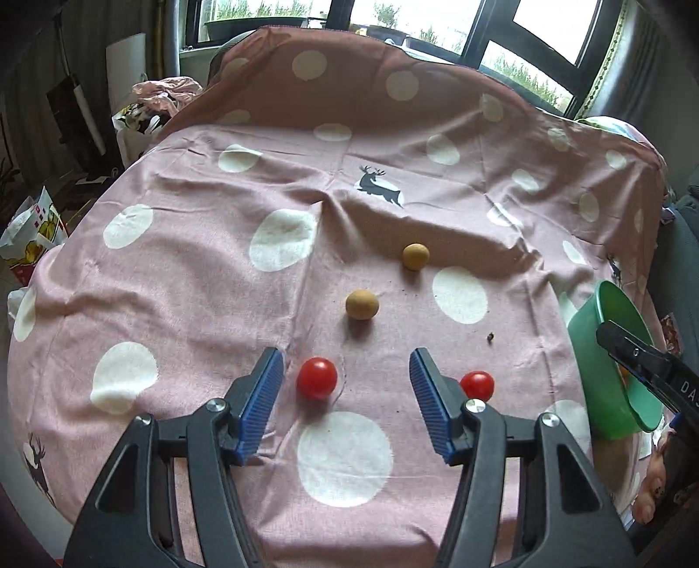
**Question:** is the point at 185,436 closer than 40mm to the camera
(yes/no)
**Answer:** No.

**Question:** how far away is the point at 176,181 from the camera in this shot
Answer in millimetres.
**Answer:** 263mm.

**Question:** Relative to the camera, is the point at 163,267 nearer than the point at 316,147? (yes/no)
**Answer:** Yes.

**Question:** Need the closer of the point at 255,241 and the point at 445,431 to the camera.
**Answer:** The point at 445,431.

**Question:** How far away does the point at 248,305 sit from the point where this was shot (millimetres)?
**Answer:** 191mm.

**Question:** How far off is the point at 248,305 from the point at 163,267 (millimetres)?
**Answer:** 103mm.

